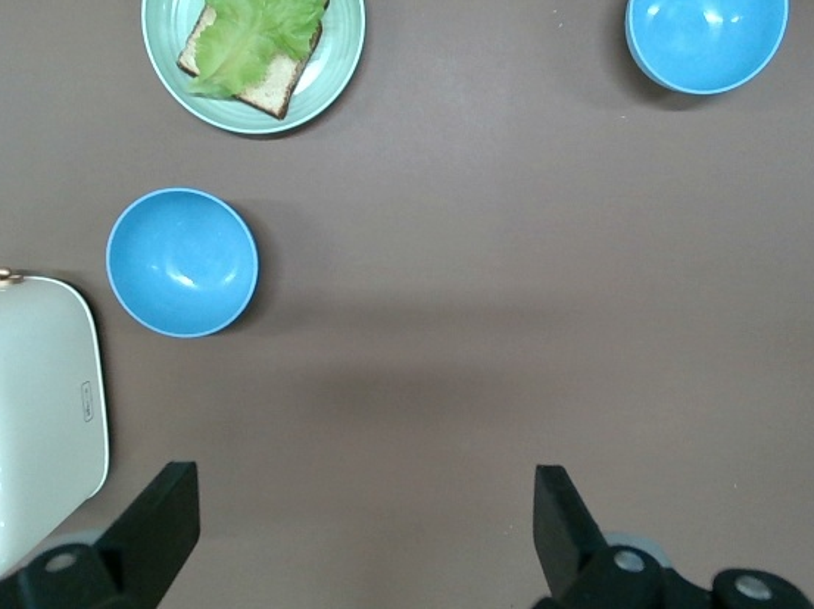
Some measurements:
Should the end effector go left or right so it's aligned with the white toaster?
Answer:
Left.
Is the bread slice leftward or rightward of the gripper?
Answer:
Left.
Suppose you drive the end effector forward by 60 centimeters. Would you still come up short of the white toaster?
Answer:
No.
Please tell me if, in the camera image, the end effector must shift up or down to be aimed at the bread slice.
Answer:
Up.
Question for the scene: gripper goes 20 centimeters ahead in its facing direction — is the bread slice still beyond it?
Answer:
Yes.
